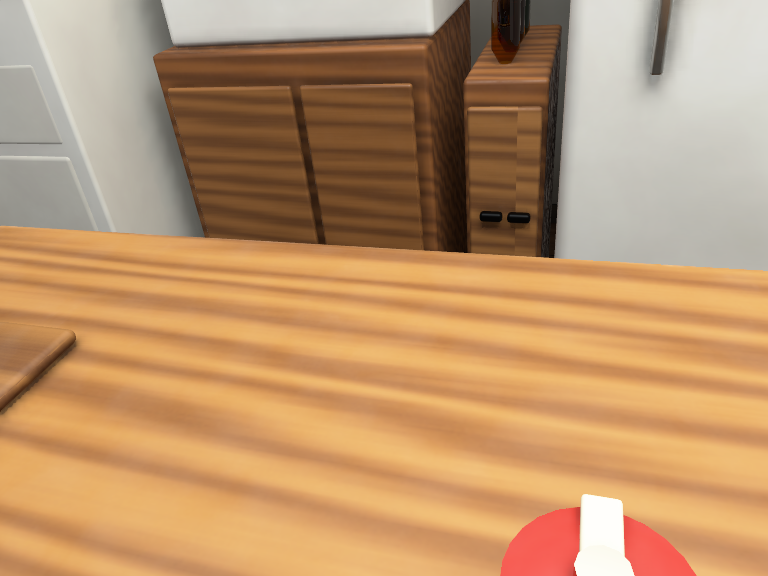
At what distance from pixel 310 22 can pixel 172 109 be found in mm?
402

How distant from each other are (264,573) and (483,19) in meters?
2.128

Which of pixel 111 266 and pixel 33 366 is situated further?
pixel 111 266

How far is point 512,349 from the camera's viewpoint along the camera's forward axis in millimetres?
474

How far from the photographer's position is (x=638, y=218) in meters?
1.233

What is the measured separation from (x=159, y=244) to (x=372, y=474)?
1.349ft

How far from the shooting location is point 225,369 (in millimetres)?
487

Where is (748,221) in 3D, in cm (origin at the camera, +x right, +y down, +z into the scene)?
(69.3, -12.6, 117.7)

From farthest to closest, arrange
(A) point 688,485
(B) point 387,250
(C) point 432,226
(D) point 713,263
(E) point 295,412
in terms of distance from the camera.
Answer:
1. (C) point 432,226
2. (D) point 713,263
3. (B) point 387,250
4. (E) point 295,412
5. (A) point 688,485

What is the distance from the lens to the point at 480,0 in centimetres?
209.6

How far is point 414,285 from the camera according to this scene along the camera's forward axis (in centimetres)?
56.1

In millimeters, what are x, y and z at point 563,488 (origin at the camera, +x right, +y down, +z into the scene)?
(106, 118, 364)

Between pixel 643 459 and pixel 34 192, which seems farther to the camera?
pixel 34 192

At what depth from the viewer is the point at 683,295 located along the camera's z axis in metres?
0.510

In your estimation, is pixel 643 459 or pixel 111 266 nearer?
pixel 643 459

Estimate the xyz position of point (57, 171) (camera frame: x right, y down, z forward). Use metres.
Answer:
(-0.737, -0.263, 1.397)

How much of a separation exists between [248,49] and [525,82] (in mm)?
601

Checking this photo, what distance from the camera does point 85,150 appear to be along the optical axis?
53.41 inches

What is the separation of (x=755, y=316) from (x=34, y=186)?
1486 millimetres

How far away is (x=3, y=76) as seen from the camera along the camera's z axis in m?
1.296

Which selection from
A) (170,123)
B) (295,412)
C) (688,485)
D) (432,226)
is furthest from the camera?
(170,123)

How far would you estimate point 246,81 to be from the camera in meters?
1.370

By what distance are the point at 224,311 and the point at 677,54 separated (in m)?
0.916
